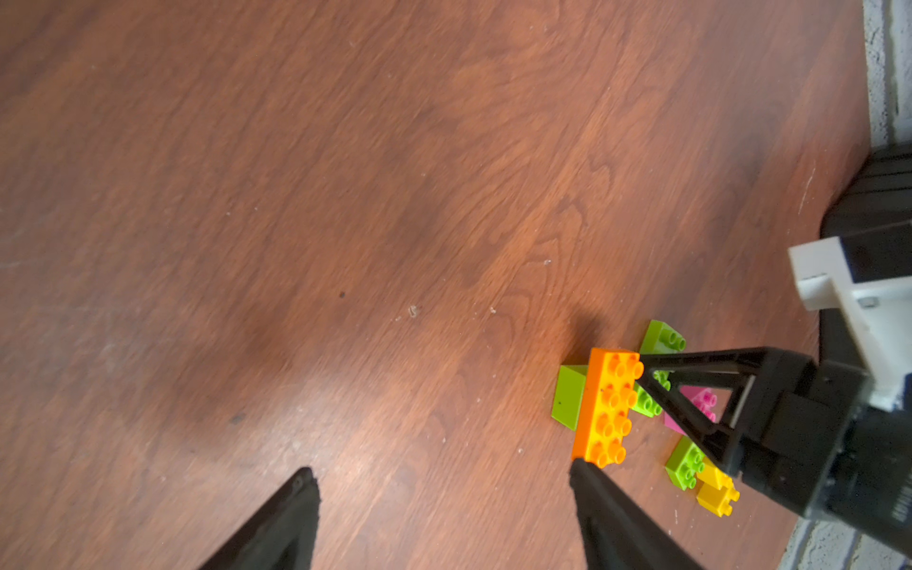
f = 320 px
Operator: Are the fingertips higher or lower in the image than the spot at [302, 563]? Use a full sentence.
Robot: In the image, the fingertips appear higher than the spot at [302, 563].
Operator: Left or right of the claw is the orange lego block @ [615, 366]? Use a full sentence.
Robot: The side of the gripper that the orange lego block @ [615, 366] is on is the right.
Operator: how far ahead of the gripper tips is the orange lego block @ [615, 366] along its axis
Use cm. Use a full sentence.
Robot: For the fingertips to be even with the orange lego block @ [615, 366], the arm must advance 7.6 cm.
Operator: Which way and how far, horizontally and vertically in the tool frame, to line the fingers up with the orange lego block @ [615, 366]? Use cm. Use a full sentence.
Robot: To line the gripper up with the orange lego block @ [615, 366] in its own frame, it should move 9.1 cm to the right and 2.4 cm down.
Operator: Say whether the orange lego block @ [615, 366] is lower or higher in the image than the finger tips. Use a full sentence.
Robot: The orange lego block @ [615, 366] is higher in the image.
